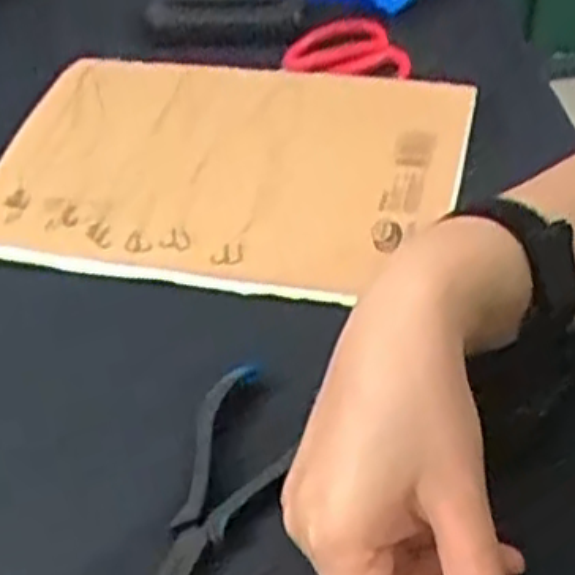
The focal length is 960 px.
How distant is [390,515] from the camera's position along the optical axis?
12.46 inches

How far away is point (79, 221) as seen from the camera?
0.529 metres

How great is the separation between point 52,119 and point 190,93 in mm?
84

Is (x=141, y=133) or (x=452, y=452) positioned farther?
(x=141, y=133)

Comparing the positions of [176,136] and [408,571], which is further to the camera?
[176,136]

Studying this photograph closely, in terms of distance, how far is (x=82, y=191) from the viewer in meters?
0.539

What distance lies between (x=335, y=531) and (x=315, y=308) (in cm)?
17.3

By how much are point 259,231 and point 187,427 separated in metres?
0.125

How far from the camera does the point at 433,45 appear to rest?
61.4 centimetres

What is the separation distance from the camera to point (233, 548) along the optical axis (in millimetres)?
374

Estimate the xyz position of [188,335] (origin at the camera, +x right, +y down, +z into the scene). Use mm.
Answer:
(-49, 24, 478)

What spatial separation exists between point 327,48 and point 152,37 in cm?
12.2

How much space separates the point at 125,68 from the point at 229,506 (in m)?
0.347

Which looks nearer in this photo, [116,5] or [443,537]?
[443,537]

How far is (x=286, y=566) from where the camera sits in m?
0.370

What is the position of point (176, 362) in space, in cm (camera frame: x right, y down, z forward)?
(-5.4, 3.7, 46.8)

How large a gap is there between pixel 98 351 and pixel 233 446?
0.319 ft

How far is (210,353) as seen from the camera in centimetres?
46.7

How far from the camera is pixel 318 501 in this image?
12.84 inches

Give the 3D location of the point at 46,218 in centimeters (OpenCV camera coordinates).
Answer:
(-13.1, -3.7, 53.3)

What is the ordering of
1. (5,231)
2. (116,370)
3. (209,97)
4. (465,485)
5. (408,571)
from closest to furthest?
(465,485), (408,571), (116,370), (5,231), (209,97)

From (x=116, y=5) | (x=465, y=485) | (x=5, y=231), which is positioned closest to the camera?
(x=465, y=485)

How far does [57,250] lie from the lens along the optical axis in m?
0.524
